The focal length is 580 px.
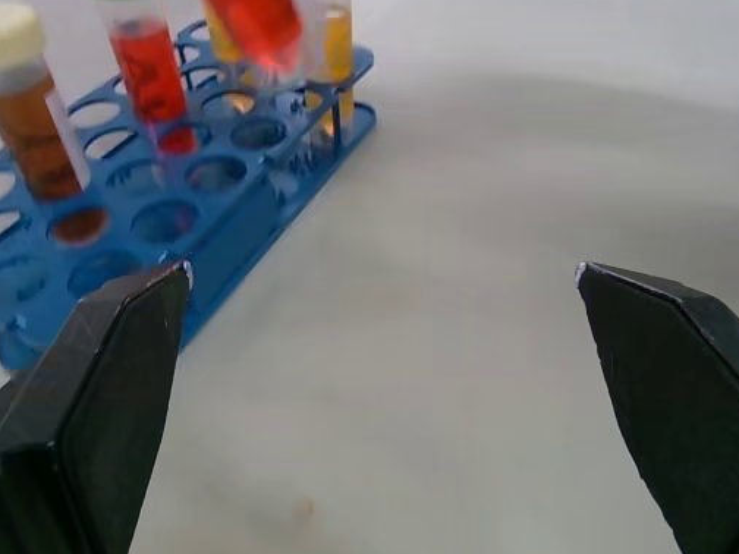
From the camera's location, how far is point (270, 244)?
0.934 ft

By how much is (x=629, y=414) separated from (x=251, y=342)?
182 mm

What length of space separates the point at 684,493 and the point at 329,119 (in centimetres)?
26.8

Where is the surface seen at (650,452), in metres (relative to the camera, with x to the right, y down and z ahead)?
(0.041, 0.026, 0.087)

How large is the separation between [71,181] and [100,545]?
0.700 ft

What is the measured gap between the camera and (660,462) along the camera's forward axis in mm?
84

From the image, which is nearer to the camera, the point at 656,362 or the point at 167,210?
the point at 656,362

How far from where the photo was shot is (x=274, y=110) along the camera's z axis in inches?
11.36

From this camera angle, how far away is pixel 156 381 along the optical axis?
8.4 cm

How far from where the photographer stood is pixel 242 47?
0.772ft

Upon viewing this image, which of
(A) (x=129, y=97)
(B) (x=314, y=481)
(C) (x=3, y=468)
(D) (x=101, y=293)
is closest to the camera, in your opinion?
(C) (x=3, y=468)

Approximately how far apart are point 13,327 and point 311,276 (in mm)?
126

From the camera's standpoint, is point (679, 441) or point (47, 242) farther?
point (47, 242)

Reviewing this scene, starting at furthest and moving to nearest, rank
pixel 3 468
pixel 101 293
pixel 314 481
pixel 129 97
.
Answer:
pixel 129 97 > pixel 314 481 > pixel 101 293 > pixel 3 468

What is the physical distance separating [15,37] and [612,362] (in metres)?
0.22

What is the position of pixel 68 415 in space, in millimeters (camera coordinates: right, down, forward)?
(-32, 15, 60)

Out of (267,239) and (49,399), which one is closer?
(49,399)

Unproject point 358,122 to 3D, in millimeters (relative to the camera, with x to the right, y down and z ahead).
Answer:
(-7, -94, 347)

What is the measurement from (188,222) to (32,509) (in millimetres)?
196

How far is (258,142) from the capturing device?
0.28 m

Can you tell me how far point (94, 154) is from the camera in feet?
0.91

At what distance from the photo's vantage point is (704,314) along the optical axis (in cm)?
7.7

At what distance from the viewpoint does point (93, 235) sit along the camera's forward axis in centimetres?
23.6
